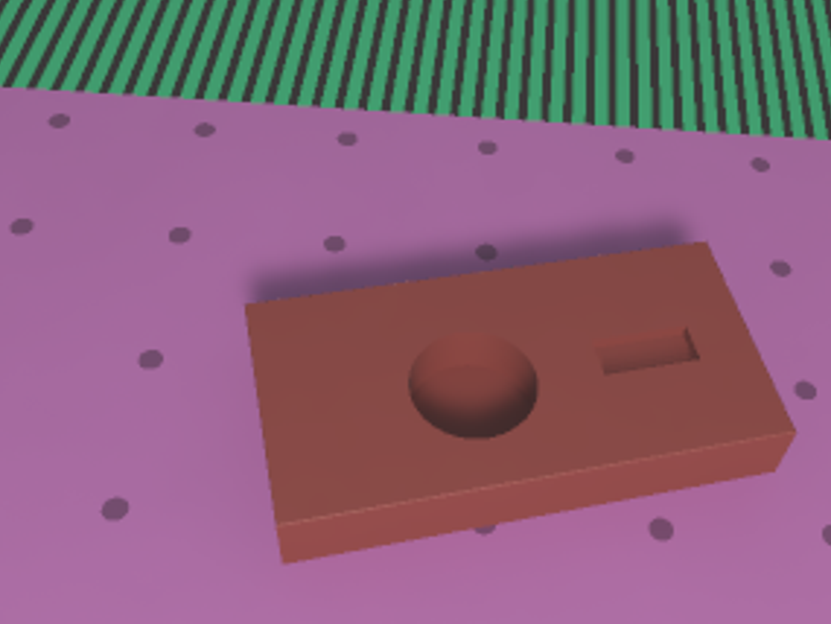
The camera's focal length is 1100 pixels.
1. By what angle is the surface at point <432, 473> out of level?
Roughly 0 deg
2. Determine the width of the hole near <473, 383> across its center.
Roughly 42 millimeters
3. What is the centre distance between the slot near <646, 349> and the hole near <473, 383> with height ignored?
Roughly 60 millimeters
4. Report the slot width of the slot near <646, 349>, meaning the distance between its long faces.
Roughly 14 millimeters
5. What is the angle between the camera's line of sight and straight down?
Roughly 38 deg
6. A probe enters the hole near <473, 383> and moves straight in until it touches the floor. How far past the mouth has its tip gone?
Roughly 19 millimeters
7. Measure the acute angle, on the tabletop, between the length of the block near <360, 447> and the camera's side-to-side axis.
Roughly 11 deg
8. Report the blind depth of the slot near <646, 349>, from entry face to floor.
Roughly 5 millimeters
